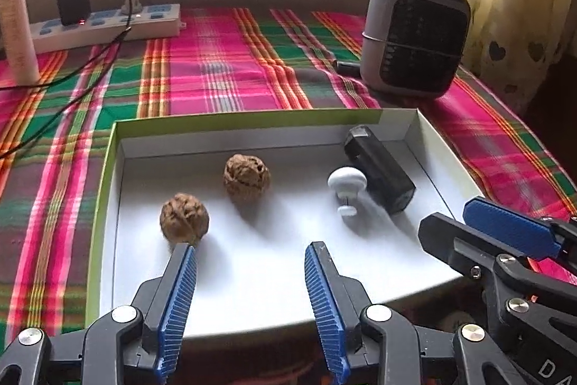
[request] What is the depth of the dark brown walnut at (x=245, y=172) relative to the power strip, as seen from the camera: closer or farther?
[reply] Closer.
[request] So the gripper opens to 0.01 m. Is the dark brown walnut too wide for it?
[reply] Yes.
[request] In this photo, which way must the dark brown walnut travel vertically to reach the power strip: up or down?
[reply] Up.
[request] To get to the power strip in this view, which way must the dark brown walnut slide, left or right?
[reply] Left.
